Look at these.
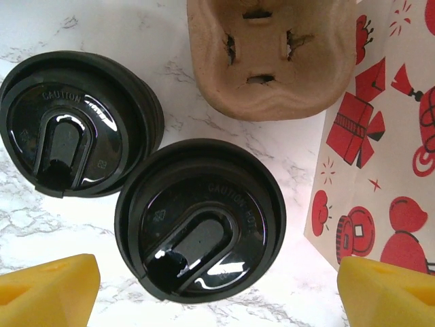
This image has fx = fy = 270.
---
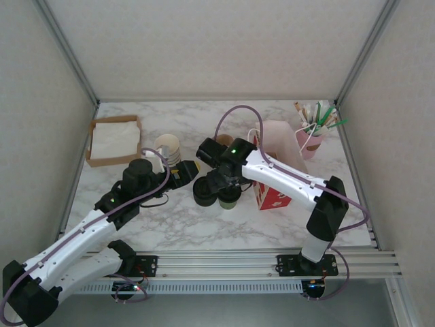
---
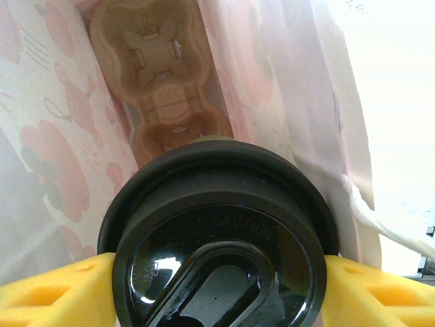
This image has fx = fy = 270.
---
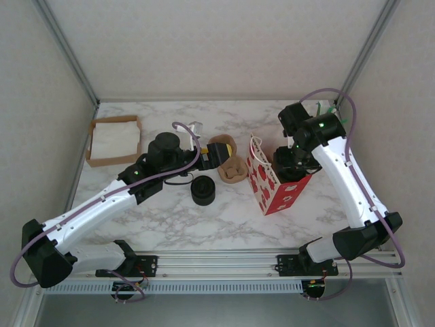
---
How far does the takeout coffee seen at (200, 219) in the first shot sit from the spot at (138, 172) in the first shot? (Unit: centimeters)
3.8 cm.
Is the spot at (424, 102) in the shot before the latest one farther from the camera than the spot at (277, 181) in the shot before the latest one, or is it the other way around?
The spot at (424, 102) in the shot before the latest one.
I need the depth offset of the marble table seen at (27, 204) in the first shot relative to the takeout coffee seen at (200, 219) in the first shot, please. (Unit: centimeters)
11.2 cm.
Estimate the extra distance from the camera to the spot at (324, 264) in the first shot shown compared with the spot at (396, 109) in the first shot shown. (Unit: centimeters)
11.4 cm.
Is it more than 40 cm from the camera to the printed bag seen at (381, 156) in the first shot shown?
No.
